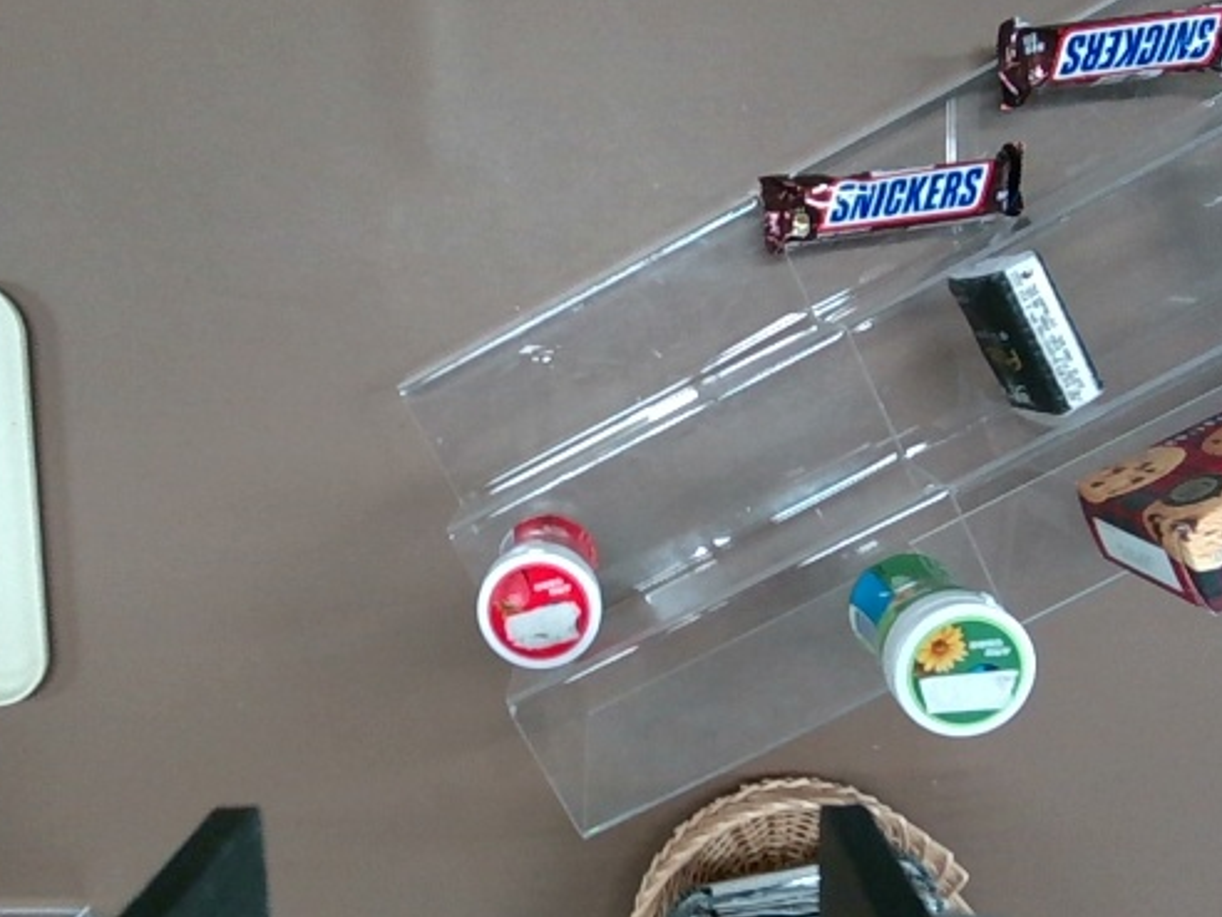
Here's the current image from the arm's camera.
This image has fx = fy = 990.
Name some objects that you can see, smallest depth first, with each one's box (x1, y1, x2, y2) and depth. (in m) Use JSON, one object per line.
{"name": "white jar green lid", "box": [849, 554, 1036, 736], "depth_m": 0.356}
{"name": "white jar red label", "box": [477, 519, 601, 668], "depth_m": 0.408}
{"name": "Snickers candy bar", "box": [949, 251, 1103, 415], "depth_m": 0.437}
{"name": "Snickers candy bar", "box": [760, 144, 1023, 253], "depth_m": 0.508}

